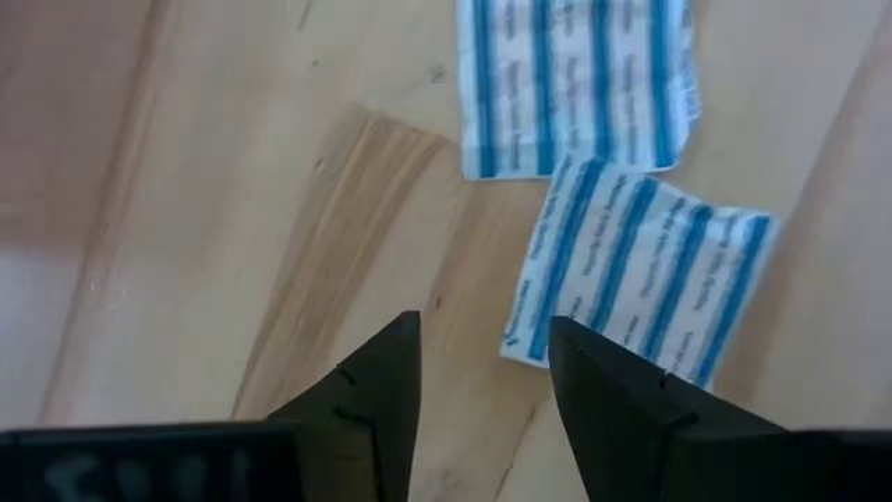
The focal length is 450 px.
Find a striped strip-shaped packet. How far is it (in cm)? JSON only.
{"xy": [577, 71], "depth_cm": 12.1}
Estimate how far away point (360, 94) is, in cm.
12.5
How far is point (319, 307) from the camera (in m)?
0.13
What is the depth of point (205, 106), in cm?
12.6
